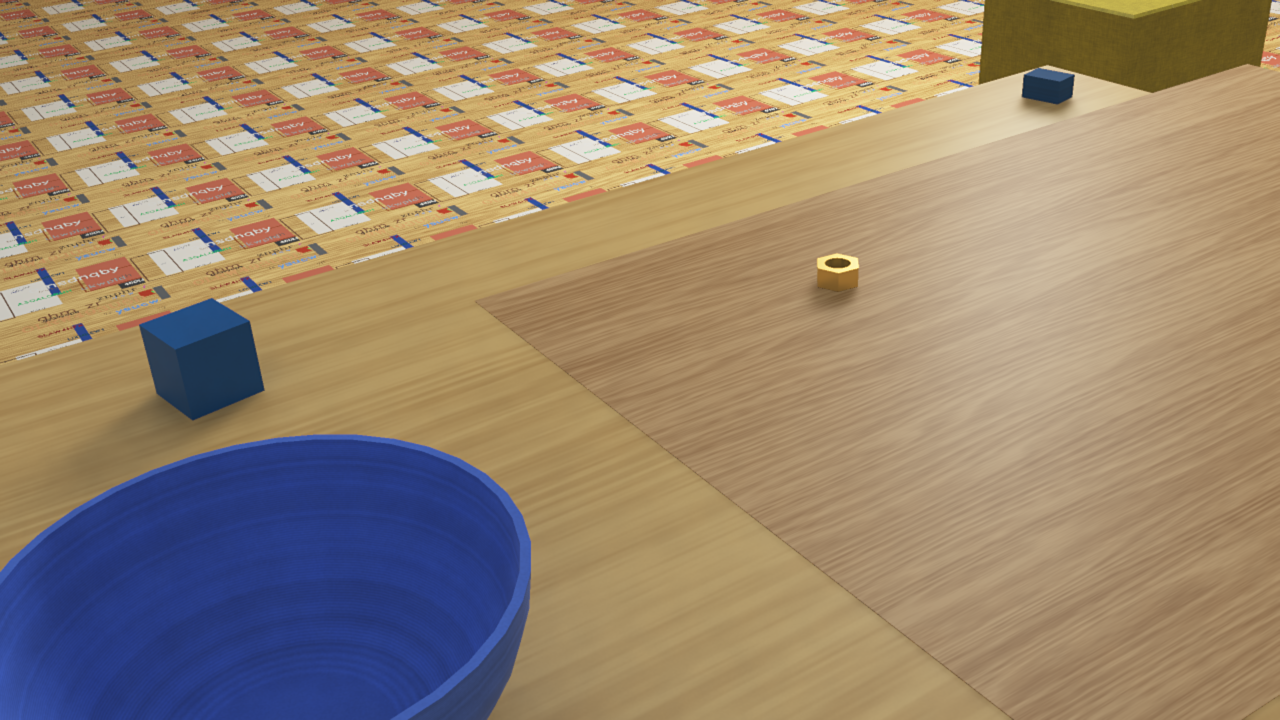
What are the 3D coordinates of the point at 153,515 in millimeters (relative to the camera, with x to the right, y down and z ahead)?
(-148, 47, 404)

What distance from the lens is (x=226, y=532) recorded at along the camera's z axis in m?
0.416

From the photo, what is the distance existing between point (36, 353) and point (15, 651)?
1810 mm

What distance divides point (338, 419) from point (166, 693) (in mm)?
174

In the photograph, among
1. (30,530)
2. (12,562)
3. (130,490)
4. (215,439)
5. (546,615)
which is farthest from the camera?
(215,439)

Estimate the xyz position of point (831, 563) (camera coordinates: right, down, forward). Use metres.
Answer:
(0.065, 0.069, 0.448)

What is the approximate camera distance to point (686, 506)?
1.582 ft

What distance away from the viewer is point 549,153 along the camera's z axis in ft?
8.781

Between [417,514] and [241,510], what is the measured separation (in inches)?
2.22

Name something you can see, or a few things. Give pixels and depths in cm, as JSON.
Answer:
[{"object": "block", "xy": [1048, 86], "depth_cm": 85.7}]

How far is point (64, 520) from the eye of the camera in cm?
38.2

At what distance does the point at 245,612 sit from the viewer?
1.362 ft

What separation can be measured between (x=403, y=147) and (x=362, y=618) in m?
2.429

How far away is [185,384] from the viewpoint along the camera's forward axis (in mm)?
547

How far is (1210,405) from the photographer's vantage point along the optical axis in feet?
1.721

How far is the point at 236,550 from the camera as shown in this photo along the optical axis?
1.369ft

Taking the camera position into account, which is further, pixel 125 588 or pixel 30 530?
pixel 30 530

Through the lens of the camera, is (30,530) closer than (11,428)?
Yes
